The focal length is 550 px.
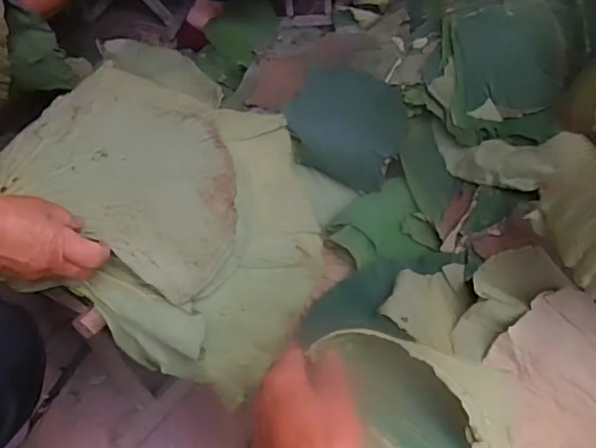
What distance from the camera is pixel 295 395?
0.357 m

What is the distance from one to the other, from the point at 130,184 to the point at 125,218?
0.057 meters

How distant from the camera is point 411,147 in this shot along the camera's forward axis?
43.61 inches

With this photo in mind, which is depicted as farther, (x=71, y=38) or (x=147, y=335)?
(x=71, y=38)

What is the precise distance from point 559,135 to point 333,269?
542mm

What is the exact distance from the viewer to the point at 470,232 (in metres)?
0.960

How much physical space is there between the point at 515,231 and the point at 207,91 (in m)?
0.680

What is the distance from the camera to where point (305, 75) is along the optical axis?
1206 millimetres

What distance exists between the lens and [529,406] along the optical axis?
0.783 m

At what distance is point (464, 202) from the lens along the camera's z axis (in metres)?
1.012

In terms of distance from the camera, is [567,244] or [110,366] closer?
[567,244]

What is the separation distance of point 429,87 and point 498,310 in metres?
0.505

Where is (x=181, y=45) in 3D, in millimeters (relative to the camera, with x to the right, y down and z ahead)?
(-292, -447, 1373)

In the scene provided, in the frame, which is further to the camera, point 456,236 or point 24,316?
point 456,236

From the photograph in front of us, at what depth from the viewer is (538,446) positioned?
767mm

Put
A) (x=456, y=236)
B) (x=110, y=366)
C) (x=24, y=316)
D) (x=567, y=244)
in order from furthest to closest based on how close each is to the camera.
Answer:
1. (x=456, y=236)
2. (x=110, y=366)
3. (x=567, y=244)
4. (x=24, y=316)

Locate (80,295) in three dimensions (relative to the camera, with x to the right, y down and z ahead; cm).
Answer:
(-22.5, 7.4, 56.2)

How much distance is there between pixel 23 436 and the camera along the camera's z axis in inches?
30.33

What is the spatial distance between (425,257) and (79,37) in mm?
1210

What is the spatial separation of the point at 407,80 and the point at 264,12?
0.508 metres

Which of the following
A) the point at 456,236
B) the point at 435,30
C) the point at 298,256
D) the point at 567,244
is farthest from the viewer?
the point at 435,30

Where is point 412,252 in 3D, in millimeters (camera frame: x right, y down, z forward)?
(185, 47, 907)

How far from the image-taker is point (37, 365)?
0.475 meters
